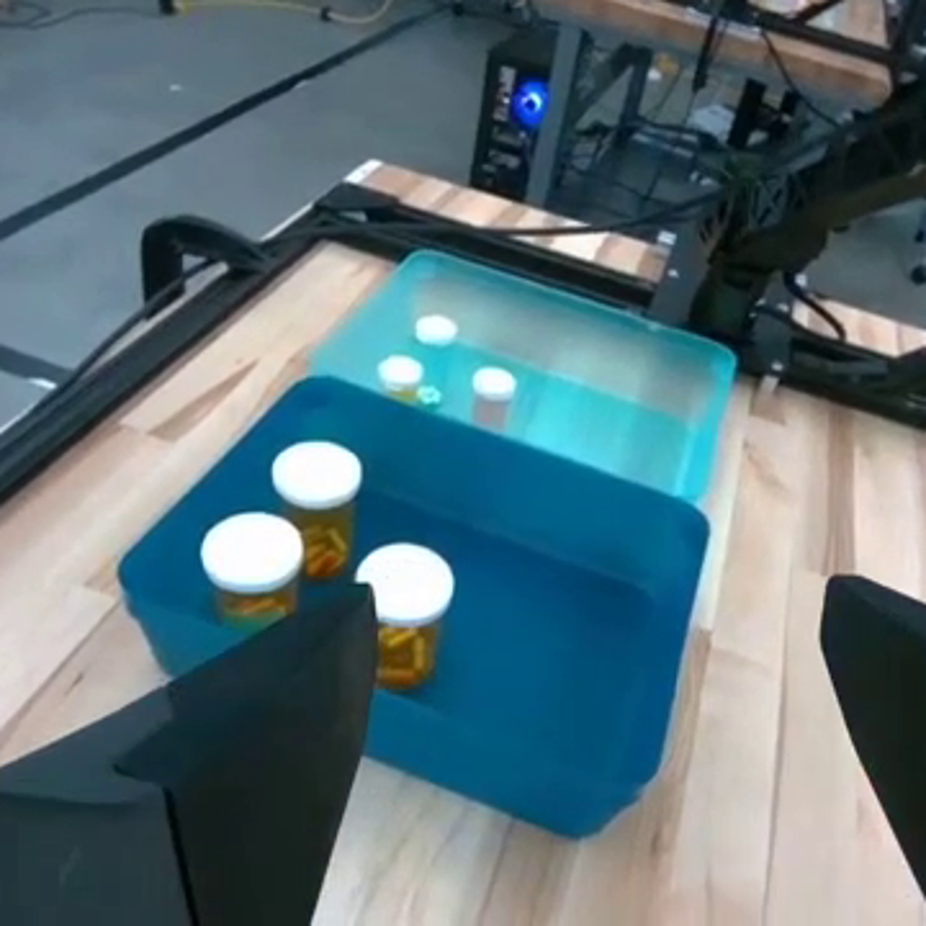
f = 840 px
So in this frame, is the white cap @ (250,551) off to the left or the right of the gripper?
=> Left
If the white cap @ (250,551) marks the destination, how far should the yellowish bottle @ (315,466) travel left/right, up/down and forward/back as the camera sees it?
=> 1.8 cm to the left / 4.0 cm down / 5.1 cm back
